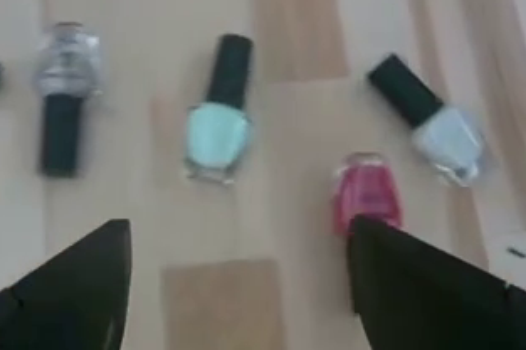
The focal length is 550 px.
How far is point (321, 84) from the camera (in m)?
0.24
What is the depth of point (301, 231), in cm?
22.2
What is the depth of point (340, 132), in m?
0.23
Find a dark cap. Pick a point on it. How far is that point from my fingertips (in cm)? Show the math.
Where the fingertips would meet: at (247, 231), depth ≈ 11.0 cm
Dark cap: at (229, 81), depth ≈ 22.5 cm
Forward = object depth - fingertip depth = 22.5 - 11.0 = 11.5 cm
Right of the fingertips ≈ 0.3 cm
Down from the fingertips ≈ -4.2 cm
Total distance = sqrt(forward^2 + right^2 + down^2) = sqrt(11.5^2 + 0.3^2 + (-4.2)^2) = 12.2 cm
